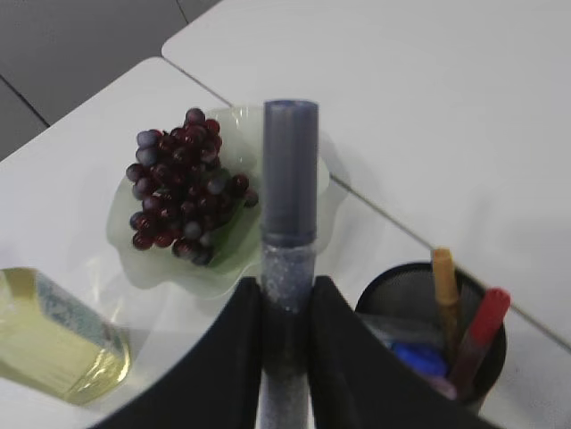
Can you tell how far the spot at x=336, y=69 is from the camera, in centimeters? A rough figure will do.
56 cm.
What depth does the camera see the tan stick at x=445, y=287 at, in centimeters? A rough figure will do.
Around 25 cm.
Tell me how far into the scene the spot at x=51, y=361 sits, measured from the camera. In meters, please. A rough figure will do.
Estimated at 0.33 m.
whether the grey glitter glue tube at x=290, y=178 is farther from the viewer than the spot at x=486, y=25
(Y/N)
N.
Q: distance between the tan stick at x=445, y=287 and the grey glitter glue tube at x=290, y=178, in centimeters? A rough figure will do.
Around 19 cm, point to point.
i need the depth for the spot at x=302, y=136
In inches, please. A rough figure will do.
That's 4 in.
